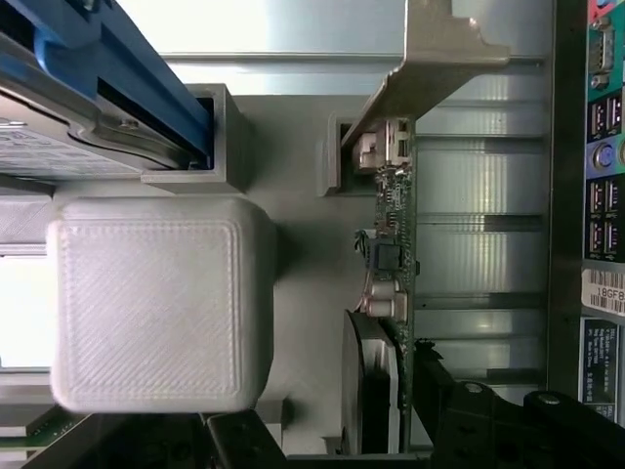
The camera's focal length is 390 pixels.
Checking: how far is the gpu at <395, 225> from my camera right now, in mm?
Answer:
Roughly 122 millimeters.
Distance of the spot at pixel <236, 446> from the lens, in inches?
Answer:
Roughly 3.0 inches from the viewpoint.
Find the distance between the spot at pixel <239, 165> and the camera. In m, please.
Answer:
Roughly 0.169 meters from the viewpoint.
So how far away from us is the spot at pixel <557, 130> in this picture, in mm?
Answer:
177 millimeters.
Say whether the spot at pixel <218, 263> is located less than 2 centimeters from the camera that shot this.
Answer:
No.
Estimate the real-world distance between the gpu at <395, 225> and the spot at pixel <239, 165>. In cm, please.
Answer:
About 8.0 centimeters, straight-line.
